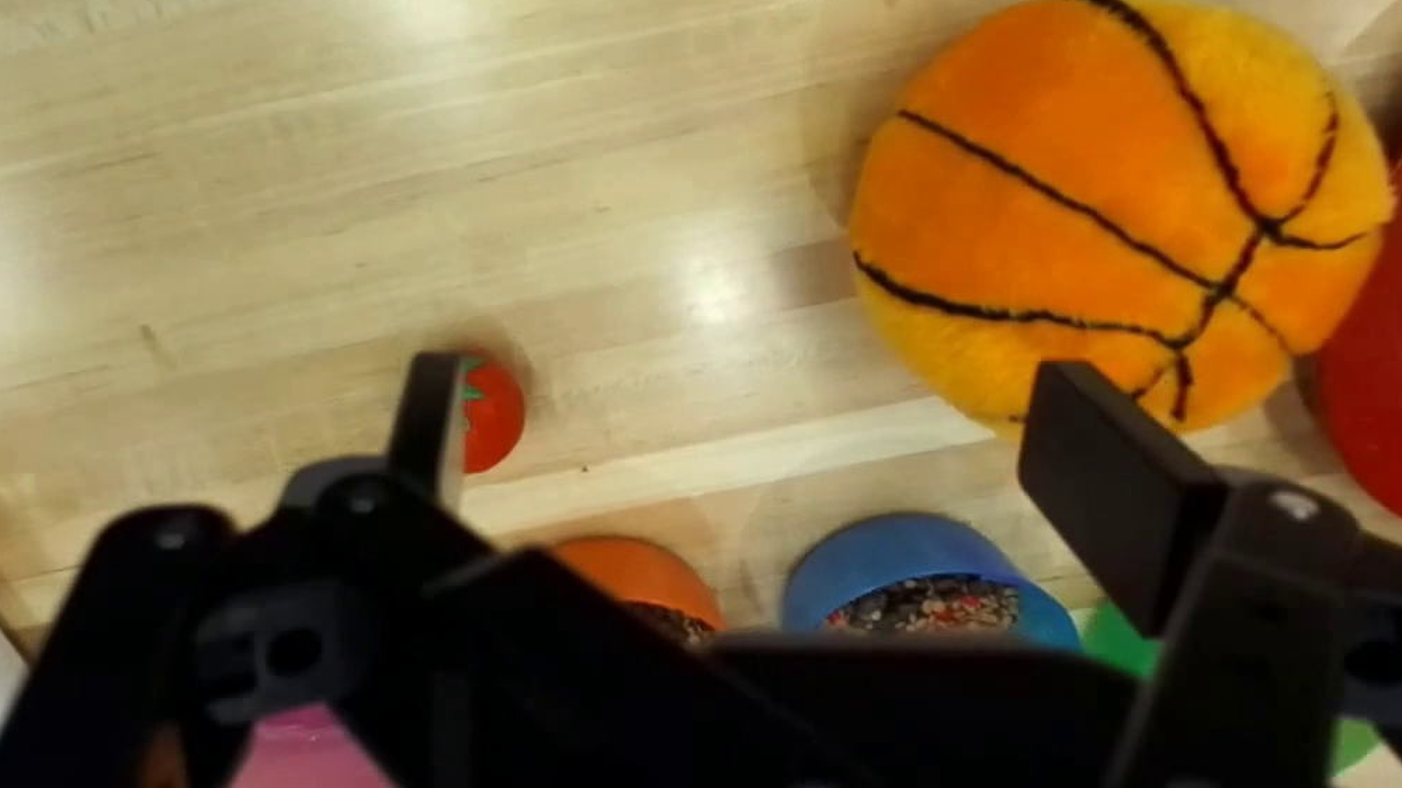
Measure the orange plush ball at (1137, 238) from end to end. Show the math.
True size ~ 12.7 cm
Edge pixels: (948, 44), (1279, 385)
Size in pixels = sqrt((1279 - 948)**2 + (385 - 44)**2) = 475 px
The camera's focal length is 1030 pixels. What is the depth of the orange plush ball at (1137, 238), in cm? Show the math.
Distance = focal length * true size / size in pixels = 1030 * 12.7 / 475 = 27.5 cm
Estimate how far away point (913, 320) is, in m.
0.299
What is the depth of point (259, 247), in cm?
37.2
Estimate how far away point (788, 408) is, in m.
0.408
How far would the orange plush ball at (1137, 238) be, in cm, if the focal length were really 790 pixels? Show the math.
Distance = focal length * true size / size in pixels = 790 * 12.7 / 475 = 21.1 cm
